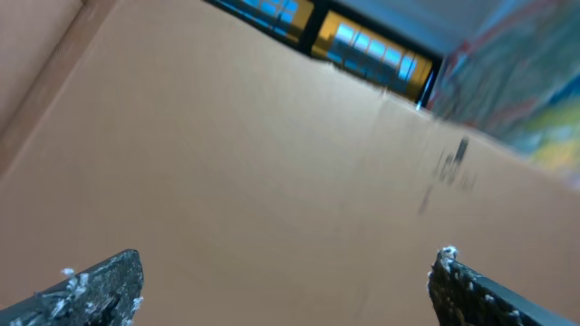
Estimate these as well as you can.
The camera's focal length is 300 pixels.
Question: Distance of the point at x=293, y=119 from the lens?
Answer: Approximately 0.695 m.

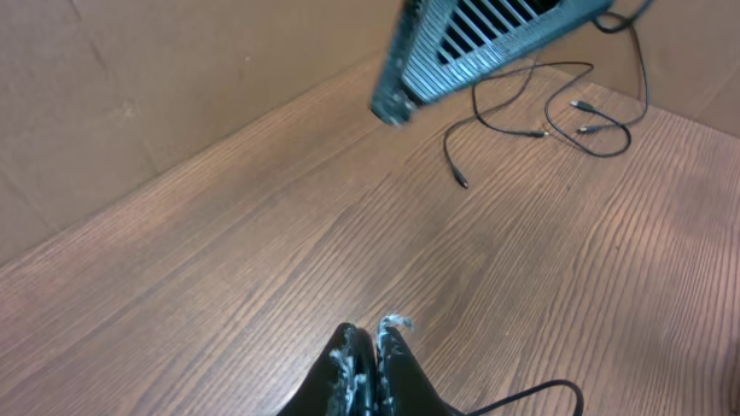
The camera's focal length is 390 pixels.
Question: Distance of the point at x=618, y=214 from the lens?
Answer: Approximately 0.573 m.

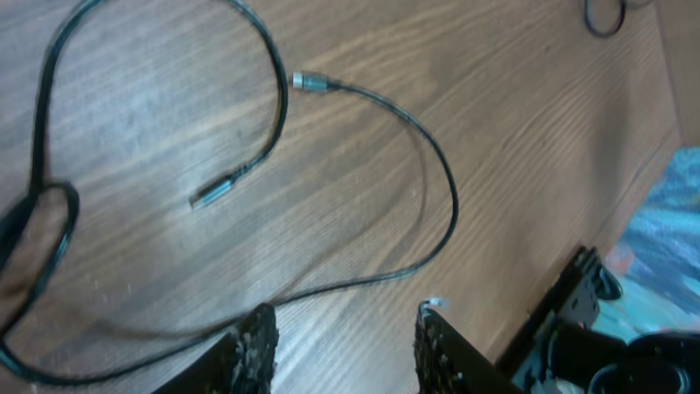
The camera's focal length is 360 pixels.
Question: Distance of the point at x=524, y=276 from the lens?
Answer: Approximately 0.423 m.

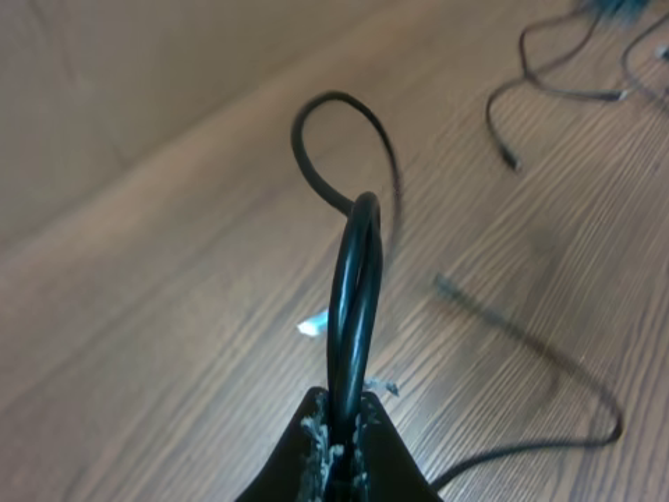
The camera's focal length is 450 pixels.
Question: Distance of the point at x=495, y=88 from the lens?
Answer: Approximately 0.611 m.

